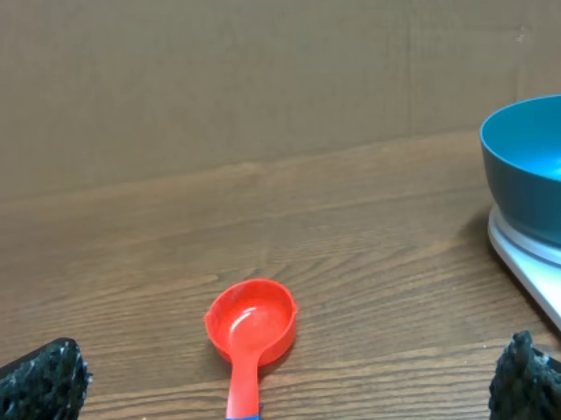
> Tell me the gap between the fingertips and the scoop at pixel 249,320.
24.1 cm
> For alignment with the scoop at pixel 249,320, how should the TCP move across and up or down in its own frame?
3.6 cm to the left; 14.7 cm down
